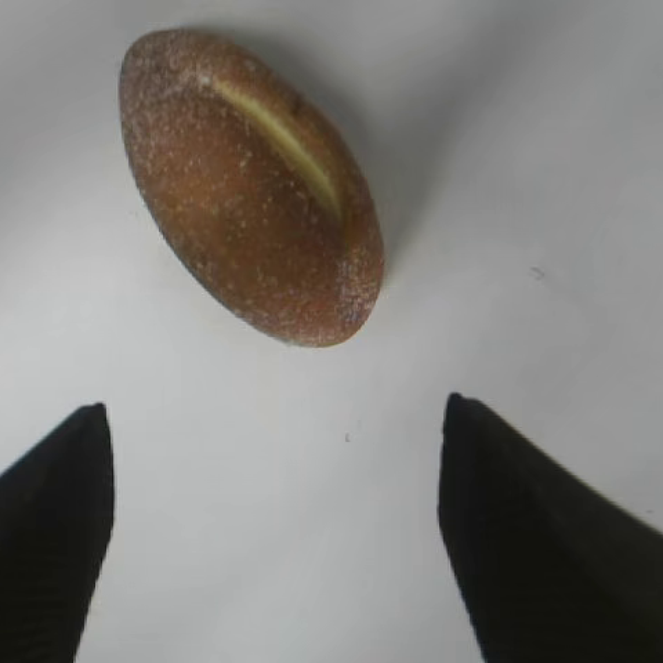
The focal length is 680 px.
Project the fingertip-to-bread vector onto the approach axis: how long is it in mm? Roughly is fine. Around 91 millimetres to go.
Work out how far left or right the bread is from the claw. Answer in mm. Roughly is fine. Roughly 4 millimetres to the left.
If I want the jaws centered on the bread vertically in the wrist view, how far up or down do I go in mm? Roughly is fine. Roughly 22 millimetres up.
